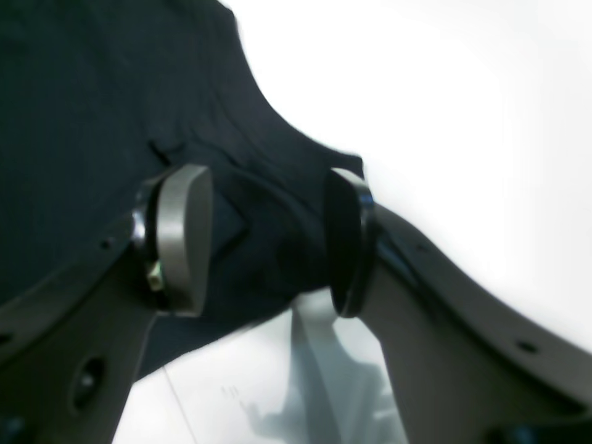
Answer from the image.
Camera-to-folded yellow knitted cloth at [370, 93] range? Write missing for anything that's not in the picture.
missing
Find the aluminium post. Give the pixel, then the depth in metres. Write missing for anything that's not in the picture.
missing
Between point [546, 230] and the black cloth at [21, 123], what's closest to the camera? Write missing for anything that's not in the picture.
Point [546, 230].
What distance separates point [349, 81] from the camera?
0.221 metres.
